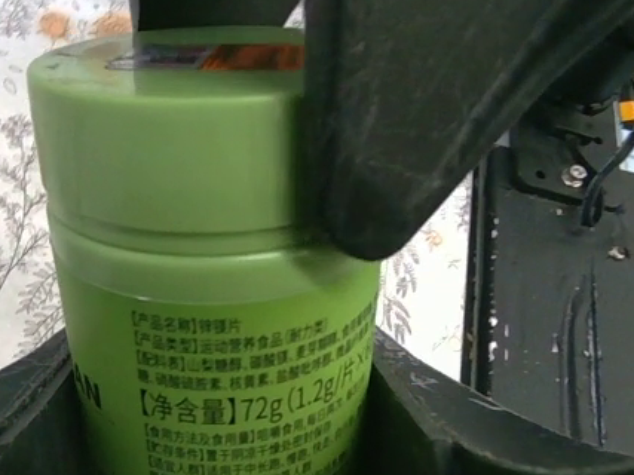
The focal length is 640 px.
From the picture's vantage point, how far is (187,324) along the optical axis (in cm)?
8.1

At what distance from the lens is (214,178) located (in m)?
0.074

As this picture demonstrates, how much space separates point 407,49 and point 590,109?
0.421 meters

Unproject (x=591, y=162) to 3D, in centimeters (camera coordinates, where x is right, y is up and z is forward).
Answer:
(17.3, 4.8, 43.1)

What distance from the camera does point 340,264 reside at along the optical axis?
88 millimetres

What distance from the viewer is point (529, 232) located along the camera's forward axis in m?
0.401

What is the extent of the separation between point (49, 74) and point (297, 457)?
65mm

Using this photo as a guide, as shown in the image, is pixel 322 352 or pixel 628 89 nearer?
pixel 322 352

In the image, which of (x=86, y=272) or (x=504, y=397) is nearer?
(x=86, y=272)

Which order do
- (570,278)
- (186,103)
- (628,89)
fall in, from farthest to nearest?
(628,89), (570,278), (186,103)

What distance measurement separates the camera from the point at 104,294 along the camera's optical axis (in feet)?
0.275

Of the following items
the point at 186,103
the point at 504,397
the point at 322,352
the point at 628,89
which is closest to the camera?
the point at 186,103

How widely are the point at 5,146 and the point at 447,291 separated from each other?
10.39 inches

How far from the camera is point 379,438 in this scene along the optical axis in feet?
0.352

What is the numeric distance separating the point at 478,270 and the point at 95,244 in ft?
1.069

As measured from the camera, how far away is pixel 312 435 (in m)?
0.096

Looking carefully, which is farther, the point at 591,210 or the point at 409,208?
the point at 591,210

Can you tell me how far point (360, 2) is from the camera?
0.063 meters

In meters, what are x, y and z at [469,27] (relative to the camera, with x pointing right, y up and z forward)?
(0.015, 0.022, 0.068)

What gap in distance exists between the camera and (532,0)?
6.9cm

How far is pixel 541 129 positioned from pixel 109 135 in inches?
15.91

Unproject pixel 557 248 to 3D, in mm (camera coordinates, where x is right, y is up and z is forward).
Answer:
(141, -7, 400)

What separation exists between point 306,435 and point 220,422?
0.014 metres
